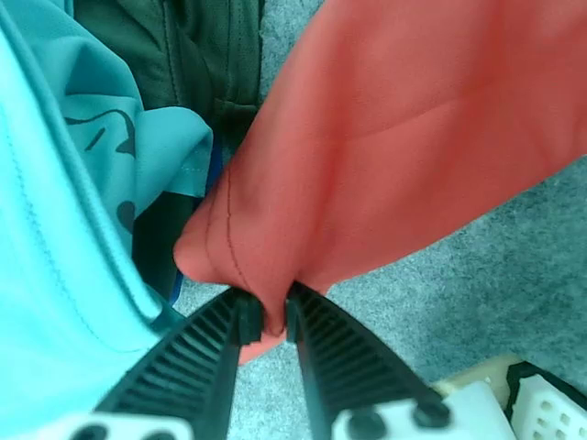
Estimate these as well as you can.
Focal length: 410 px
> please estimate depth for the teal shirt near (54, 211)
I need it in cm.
approximately 9.8 centimeters
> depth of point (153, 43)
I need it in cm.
approximately 16.3 centimeters
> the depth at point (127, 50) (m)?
approximately 0.160 meters
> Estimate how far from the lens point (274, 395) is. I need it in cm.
approximately 24.2 centimeters
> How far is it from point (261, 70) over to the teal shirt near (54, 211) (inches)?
approximately 5.4 inches
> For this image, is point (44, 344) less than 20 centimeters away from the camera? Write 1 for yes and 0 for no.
1
